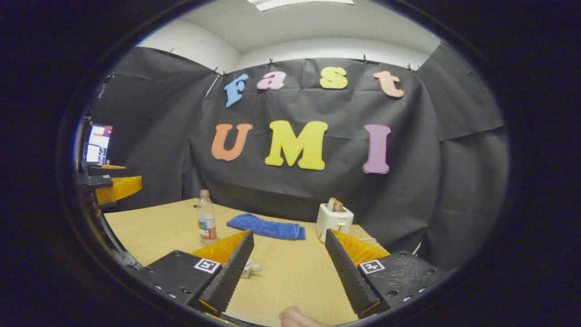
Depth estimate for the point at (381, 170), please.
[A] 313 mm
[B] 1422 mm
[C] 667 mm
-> [C] 667 mm
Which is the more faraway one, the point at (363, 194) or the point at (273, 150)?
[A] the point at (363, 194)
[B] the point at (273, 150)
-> [B] the point at (273, 150)
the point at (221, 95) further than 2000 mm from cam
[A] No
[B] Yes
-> [A] No
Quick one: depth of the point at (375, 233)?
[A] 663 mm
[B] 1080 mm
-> [A] 663 mm
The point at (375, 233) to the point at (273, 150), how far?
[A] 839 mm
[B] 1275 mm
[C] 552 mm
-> [A] 839 mm
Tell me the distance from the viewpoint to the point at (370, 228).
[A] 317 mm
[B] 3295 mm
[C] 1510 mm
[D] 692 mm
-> [D] 692 mm
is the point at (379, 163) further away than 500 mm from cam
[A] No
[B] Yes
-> [B] Yes
